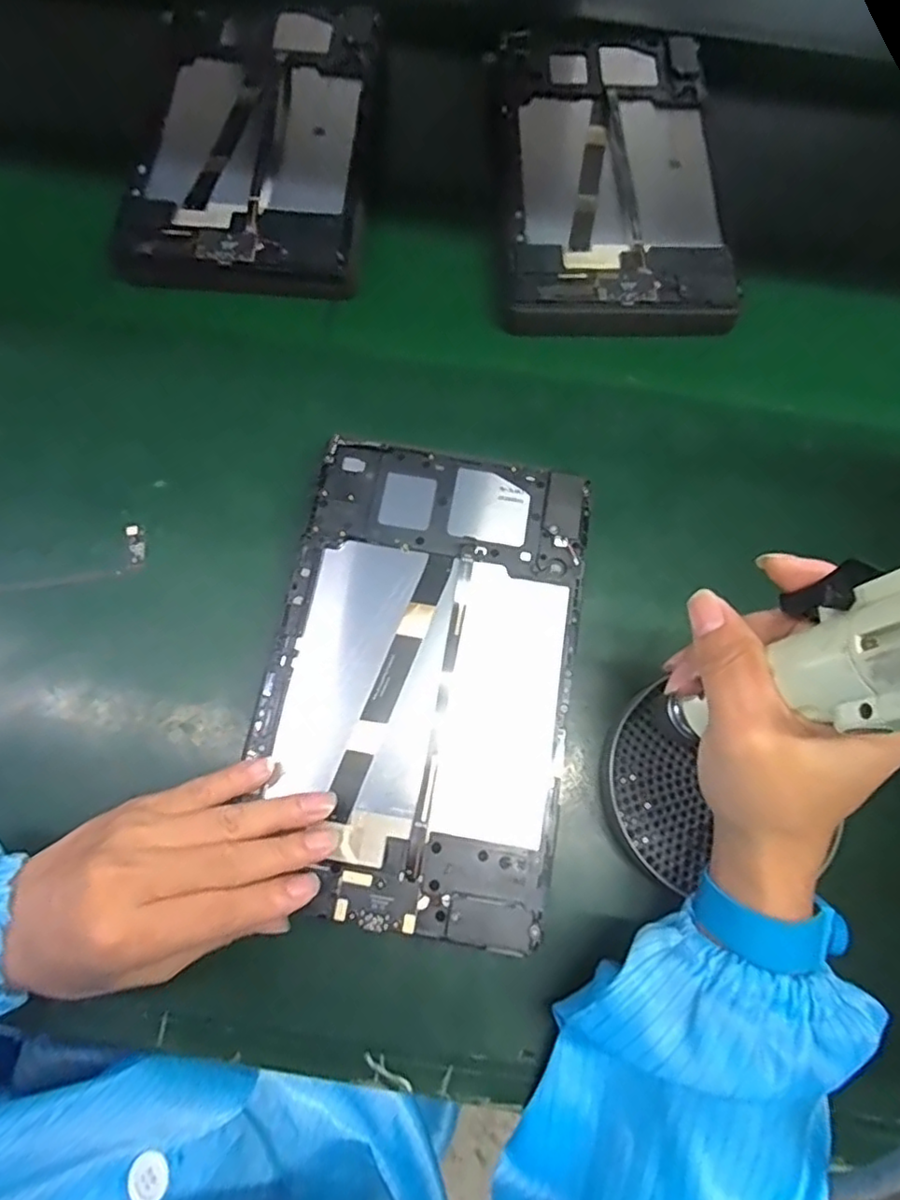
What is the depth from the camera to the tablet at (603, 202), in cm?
43.2
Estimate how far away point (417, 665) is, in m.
0.305
